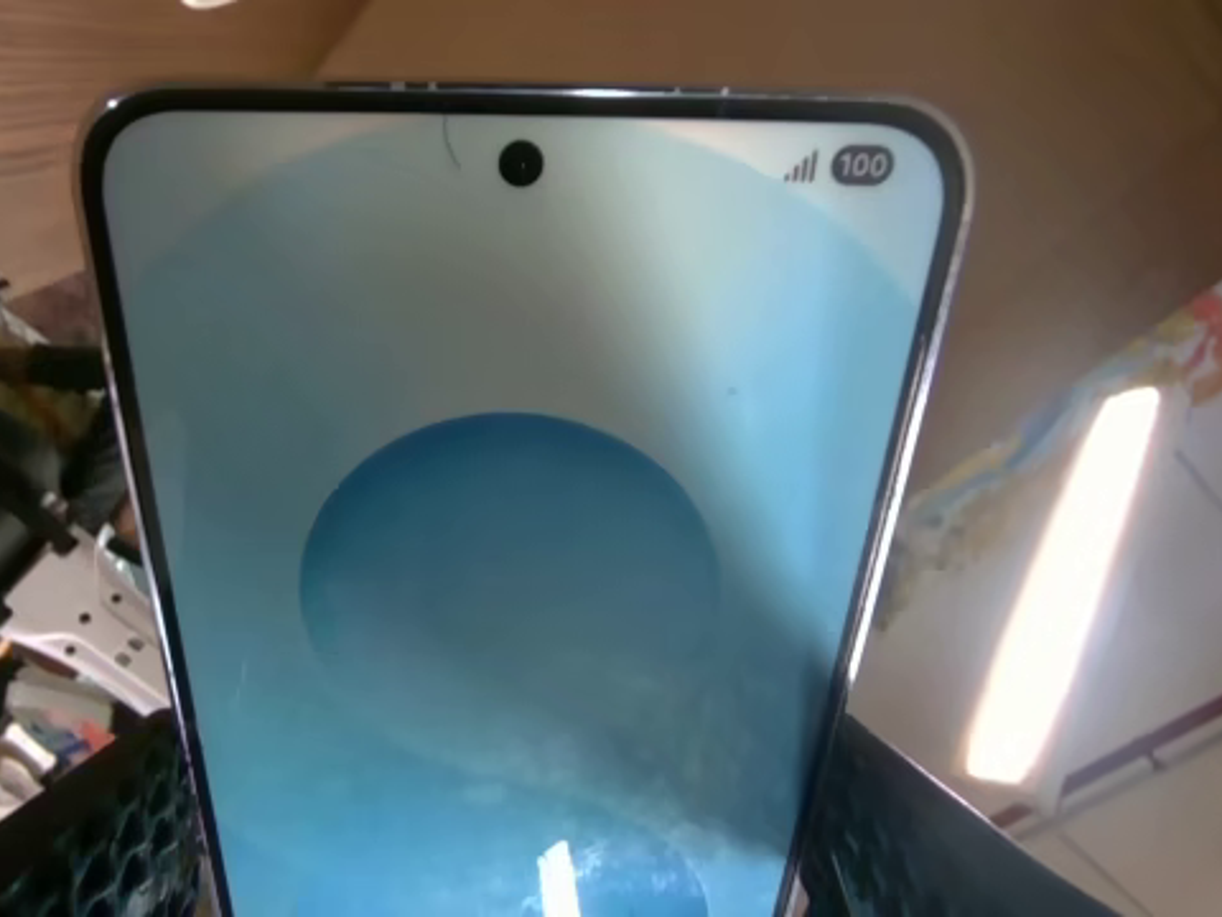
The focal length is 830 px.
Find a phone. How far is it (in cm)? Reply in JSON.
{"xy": [520, 322], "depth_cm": 6.9}
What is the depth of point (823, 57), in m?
0.739
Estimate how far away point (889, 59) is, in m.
0.732
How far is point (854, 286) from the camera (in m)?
0.067
